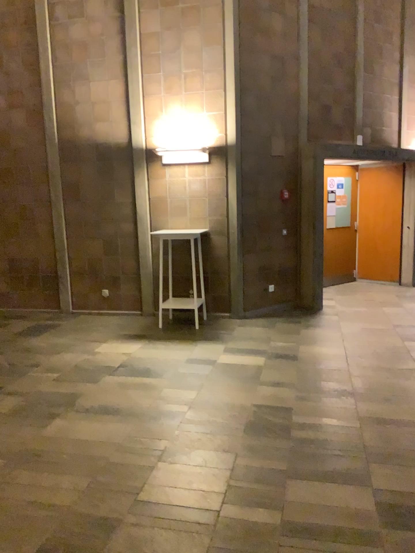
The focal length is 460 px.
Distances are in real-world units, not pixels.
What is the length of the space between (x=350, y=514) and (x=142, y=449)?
49.7 inches

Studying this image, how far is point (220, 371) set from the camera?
13.6 ft

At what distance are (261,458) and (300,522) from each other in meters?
0.59

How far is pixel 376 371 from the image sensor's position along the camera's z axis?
4047 millimetres

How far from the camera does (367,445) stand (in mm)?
2857

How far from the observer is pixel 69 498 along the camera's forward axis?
7.84 feet

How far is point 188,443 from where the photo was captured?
9.61 ft

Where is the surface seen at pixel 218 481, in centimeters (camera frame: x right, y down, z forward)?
(6, 116, 253)

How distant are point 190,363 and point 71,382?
1.09m

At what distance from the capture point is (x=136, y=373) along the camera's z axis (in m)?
4.12

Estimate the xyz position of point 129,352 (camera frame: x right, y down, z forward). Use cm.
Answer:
(-79, 84, 473)

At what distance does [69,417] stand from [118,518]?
1238 millimetres

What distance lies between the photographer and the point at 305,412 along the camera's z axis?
10.9 feet

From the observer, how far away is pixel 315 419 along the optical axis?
3.22m

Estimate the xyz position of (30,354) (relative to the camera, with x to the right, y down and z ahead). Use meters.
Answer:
(-1.84, 0.87, 4.78)

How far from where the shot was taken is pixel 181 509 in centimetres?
229
